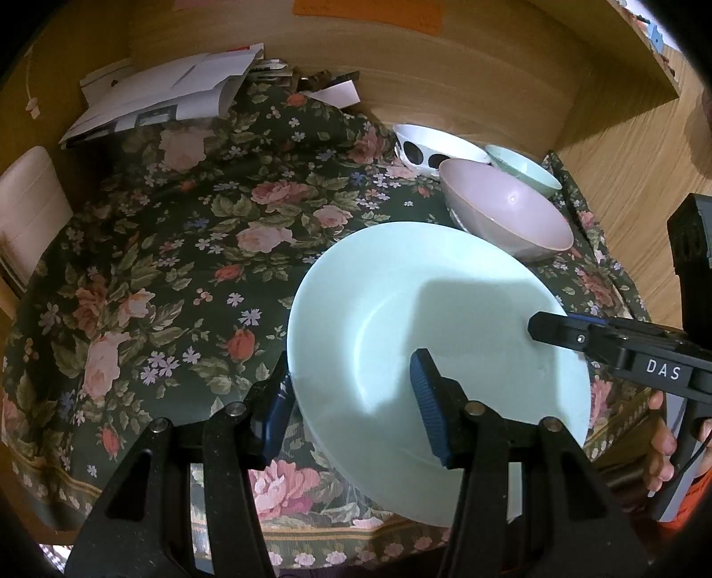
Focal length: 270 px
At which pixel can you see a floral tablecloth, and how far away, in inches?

column 178, row 249, 7.7 in

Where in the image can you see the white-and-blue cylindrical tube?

not found

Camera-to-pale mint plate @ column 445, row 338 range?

5.6 in

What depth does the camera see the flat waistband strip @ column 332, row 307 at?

not in frame

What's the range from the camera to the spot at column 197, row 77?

5.8 in

